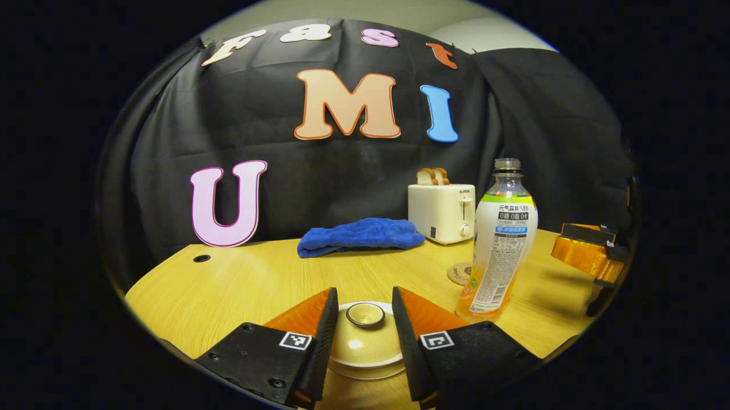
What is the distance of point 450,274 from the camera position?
0.273 meters

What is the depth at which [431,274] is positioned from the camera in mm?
289

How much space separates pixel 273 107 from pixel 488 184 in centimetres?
90.8

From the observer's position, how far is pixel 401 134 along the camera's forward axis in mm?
614

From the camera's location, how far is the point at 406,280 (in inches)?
10.93

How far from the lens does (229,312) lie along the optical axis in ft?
0.529

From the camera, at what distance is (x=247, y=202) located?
1.562 feet

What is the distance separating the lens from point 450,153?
0.696 meters

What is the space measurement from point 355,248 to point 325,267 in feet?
0.350

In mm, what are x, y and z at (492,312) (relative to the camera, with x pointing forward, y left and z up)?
(119, -126, -121)

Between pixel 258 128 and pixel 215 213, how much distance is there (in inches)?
13.29

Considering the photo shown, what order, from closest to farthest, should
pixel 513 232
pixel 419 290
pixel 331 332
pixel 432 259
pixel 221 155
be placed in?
pixel 331 332, pixel 513 232, pixel 419 290, pixel 432 259, pixel 221 155

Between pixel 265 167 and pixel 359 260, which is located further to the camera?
pixel 265 167

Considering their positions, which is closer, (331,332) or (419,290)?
(331,332)

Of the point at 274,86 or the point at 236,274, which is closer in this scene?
the point at 236,274

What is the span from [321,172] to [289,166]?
0.106 m

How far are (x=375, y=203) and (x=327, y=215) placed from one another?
16.8 cm

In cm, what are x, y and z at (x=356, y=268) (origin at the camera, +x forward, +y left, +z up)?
(33.8, 1.7, -14.0)

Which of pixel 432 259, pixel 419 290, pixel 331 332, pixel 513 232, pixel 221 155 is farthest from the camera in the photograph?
pixel 221 155

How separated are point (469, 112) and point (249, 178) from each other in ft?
3.158

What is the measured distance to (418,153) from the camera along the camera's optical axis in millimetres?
647

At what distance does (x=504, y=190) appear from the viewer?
0.123 metres

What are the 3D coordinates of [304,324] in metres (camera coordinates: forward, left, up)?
(0.080, 0.035, -0.077)
